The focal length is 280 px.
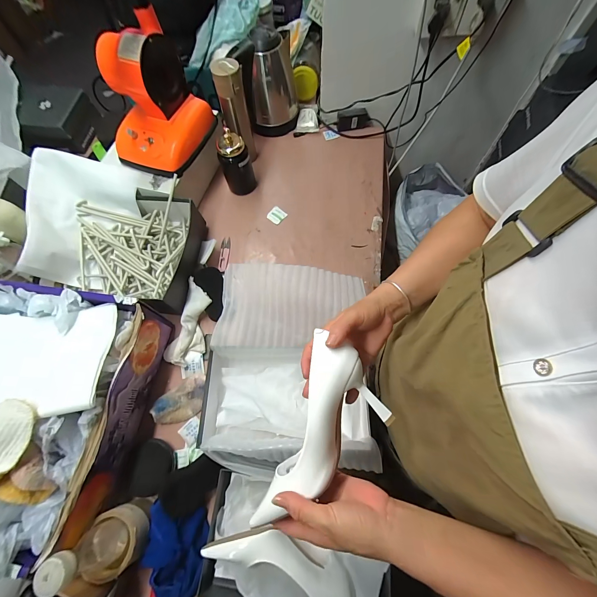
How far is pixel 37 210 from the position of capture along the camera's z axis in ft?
2.047

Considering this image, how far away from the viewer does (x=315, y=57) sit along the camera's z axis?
92.3 cm

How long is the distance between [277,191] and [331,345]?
0.581 m

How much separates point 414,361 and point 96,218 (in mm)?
769

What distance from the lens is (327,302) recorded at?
0.525 meters

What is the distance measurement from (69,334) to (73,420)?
0.145 m

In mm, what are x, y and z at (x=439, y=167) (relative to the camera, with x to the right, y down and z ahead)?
(447, -414, 879)

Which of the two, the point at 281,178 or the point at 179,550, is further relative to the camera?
the point at 281,178

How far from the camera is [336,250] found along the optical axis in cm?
70.3

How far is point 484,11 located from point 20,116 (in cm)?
117.8

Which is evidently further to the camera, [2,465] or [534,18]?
[534,18]

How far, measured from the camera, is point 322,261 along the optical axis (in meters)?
0.694

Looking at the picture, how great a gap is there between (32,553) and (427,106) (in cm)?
118.4

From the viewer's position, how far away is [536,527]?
0.200m

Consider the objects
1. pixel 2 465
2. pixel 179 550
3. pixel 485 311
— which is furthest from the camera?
pixel 179 550

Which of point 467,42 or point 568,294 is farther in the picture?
point 467,42

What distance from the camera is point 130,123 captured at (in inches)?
24.02

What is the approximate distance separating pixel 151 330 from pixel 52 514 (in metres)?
0.297

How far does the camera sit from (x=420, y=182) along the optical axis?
0.942 m

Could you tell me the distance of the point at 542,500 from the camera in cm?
18.6

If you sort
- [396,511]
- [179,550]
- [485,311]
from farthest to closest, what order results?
[179,550], [396,511], [485,311]

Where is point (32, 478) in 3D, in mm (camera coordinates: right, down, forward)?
(-373, 252, 388)

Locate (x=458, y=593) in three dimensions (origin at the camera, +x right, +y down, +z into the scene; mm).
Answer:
(140, 258, 242)
